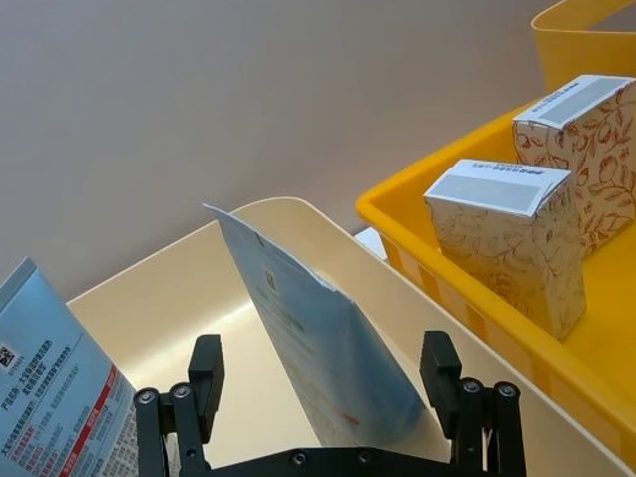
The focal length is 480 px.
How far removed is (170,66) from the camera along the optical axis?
33.5 cm

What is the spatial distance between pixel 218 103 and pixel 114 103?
0.072m

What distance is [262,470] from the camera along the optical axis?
0.386 ft

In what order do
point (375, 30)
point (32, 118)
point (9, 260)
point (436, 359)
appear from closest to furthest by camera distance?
point (436, 359) → point (32, 118) → point (9, 260) → point (375, 30)

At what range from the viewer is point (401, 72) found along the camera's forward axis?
40.5 centimetres

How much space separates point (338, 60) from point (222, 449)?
294mm

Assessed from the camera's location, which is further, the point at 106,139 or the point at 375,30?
the point at 375,30

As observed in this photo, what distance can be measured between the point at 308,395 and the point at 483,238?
0.131m

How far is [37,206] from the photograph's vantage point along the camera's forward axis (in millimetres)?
335

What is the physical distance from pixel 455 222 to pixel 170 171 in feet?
0.710

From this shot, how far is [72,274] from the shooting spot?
363mm

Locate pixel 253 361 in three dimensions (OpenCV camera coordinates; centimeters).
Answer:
(-4.8, 9.1, 35.2)

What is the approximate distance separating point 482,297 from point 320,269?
17.9 centimetres

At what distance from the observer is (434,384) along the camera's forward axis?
0.165 m

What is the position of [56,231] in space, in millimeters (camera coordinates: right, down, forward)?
(-191, -5, 346)

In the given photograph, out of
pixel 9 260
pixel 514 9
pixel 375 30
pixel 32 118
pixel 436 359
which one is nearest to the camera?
pixel 436 359

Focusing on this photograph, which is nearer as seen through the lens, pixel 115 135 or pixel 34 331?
pixel 34 331

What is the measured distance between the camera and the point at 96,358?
7.29 inches

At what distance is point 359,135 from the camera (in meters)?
0.412

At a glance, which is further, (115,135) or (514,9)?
(514,9)

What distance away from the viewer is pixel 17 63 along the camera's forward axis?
11.78 inches

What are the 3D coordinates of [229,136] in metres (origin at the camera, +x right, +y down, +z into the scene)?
(-0.067, -0.077, 0.370)

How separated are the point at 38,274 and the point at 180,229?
0.673ft
